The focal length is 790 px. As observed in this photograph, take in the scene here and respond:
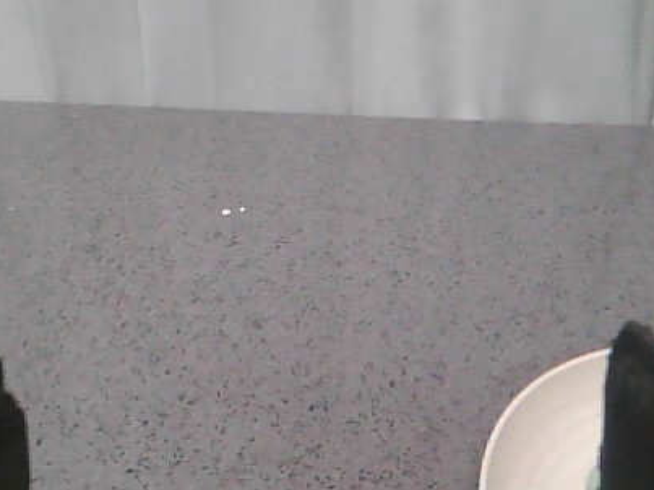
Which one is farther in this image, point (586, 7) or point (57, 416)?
point (586, 7)

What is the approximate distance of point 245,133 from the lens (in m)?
0.68

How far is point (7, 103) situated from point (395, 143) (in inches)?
14.19

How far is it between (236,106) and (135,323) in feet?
1.06

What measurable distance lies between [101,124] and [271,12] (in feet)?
0.58

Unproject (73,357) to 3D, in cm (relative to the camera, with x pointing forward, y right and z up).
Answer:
(42.7, -13.5, -6.0)

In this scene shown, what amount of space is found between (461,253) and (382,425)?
0.552 ft

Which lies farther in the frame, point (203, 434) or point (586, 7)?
point (586, 7)

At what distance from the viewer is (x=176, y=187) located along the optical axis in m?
0.60

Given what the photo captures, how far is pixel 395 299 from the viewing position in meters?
0.47

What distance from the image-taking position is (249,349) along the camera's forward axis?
433mm

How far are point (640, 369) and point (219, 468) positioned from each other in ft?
0.96

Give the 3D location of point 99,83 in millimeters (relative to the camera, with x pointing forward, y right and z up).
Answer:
(722, -205, 145)

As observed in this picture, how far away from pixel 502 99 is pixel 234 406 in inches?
16.56

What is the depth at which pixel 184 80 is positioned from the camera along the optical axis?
0.71 metres

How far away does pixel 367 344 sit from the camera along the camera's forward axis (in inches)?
17.23

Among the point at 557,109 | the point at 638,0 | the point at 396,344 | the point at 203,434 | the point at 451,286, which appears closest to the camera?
the point at 203,434

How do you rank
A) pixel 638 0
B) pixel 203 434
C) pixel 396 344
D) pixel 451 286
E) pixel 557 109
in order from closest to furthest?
1. pixel 203 434
2. pixel 396 344
3. pixel 451 286
4. pixel 638 0
5. pixel 557 109

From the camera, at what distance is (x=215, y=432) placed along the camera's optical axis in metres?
0.38

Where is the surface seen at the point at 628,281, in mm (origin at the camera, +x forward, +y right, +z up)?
(491, 186, -23)

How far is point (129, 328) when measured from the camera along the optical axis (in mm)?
449

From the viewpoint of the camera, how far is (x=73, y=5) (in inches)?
26.99

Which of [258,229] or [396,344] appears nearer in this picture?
[396,344]
